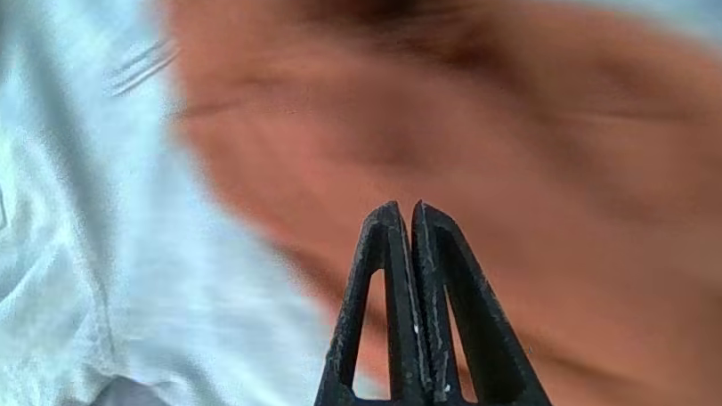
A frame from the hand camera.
point (174, 130) vs point (644, 29), which is further away -> Point (174, 130).
the camera and point (717, 152) more than 20 inches apart? (Y/N) -> N.
How much distance lies between point (214, 208) and point (701, 20), point to point? Roughly is fine. Don't use digits. -> Nine inches.
Depth-wise, point (214, 208) or point (701, 20): which comes first? -> Point (701, 20).
Please compute the straight-line distance between point (717, 152) and point (174, 130). Roughly is fine. Don't use digits. -> Ten inches.
Determine whether point (299, 311) is positioned farther from the camera than point (568, 24). (Y/N) -> Y.
